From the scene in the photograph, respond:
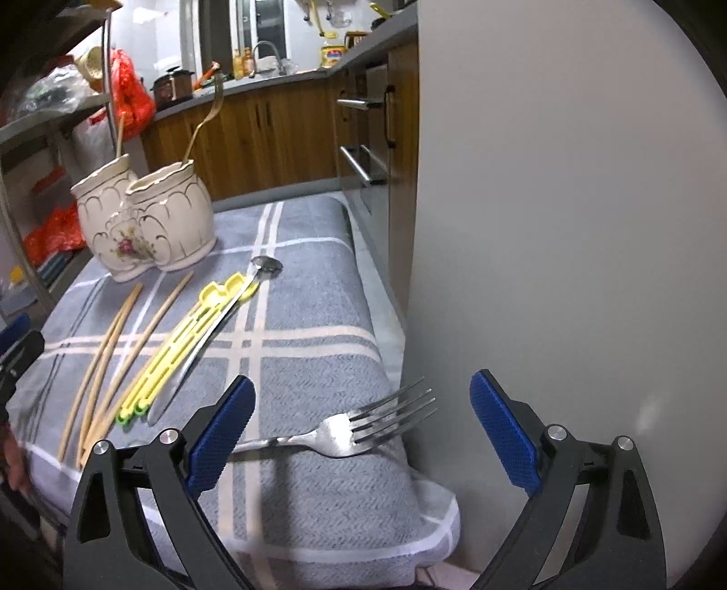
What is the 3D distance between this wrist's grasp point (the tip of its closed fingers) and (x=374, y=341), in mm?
50

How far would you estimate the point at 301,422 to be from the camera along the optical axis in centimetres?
13.1

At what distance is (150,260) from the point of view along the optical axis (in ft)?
0.782

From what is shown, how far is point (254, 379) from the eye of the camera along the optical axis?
151mm

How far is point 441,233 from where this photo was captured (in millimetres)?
196

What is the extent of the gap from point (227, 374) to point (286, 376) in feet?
0.131

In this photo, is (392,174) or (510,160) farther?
(392,174)

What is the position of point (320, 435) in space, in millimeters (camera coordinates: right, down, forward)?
(-21, 66, 123)

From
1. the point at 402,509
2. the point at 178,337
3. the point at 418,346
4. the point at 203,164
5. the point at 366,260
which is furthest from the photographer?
the point at 203,164

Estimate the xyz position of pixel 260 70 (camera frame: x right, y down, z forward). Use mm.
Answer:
(-715, -1584, 1342)

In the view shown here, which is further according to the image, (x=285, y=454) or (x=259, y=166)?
(x=259, y=166)

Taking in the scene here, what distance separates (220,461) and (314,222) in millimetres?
257

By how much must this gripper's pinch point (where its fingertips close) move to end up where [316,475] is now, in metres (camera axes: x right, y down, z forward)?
(-0.023, 0.045, -0.020)

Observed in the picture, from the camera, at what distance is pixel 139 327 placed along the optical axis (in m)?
0.184

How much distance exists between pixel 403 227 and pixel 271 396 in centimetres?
53.4

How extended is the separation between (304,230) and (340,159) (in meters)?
1.405

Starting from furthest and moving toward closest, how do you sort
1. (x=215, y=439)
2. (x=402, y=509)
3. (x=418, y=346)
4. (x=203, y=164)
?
(x=203, y=164) > (x=418, y=346) > (x=402, y=509) > (x=215, y=439)

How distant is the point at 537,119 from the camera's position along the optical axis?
0.274 ft

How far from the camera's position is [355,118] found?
2.817 ft

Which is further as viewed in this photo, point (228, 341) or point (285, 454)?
point (228, 341)

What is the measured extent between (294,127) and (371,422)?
165.6 centimetres

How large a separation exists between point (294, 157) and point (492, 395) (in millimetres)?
1700

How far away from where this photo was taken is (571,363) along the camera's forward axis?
0.102m

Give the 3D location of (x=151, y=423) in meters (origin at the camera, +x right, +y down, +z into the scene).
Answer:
(-0.130, 0.076, 0.122)

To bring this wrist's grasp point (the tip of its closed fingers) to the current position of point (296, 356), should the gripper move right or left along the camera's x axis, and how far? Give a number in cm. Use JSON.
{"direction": "left", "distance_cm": 4.1}

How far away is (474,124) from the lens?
12.3 cm

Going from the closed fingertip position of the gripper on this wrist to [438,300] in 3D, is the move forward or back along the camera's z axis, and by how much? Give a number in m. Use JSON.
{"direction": "forward", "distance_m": 0.100}
